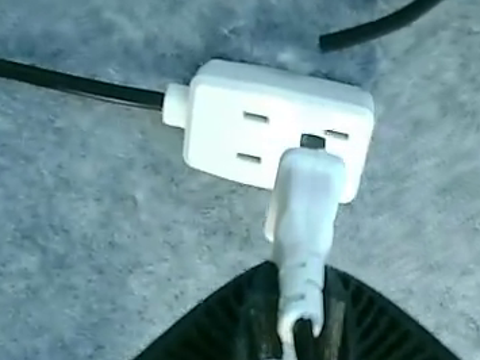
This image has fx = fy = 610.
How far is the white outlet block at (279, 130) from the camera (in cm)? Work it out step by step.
Actual size ≈ 6.1 cm
Edge pixels: (164, 106), (366, 149)
Size in the image = √((366 − 164)² + (149 − 106)²) = 207 px
Depth = focal length × actual size / size in the image = 610 × 6.1 / 207 = 18.0 cm
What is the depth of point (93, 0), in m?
0.18
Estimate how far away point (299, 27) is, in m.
0.18
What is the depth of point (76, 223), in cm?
20.8
